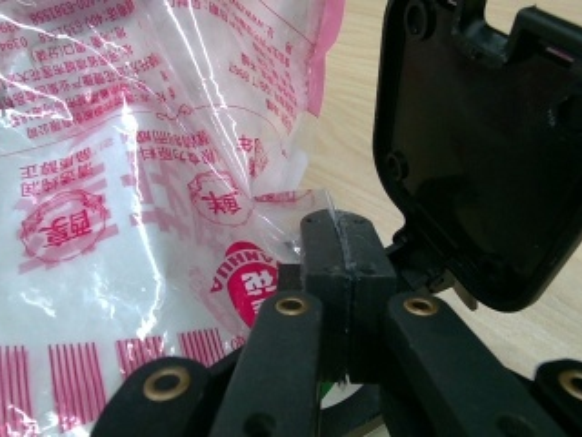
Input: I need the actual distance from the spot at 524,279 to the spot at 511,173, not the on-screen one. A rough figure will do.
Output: about 3 centimetres
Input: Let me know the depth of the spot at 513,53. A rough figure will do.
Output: about 7 centimetres
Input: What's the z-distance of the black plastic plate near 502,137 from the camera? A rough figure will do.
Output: about 9 centimetres
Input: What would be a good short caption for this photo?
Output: Gripper pinching a pink-printed plastic bag
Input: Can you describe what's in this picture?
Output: A black gripper is closed on the edge of a clear plastic bag with pink printing, next to a black plastic piece on a light wood-look surface.
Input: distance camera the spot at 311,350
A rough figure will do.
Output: about 6 centimetres
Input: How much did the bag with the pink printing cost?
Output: Can't tell from the photo.
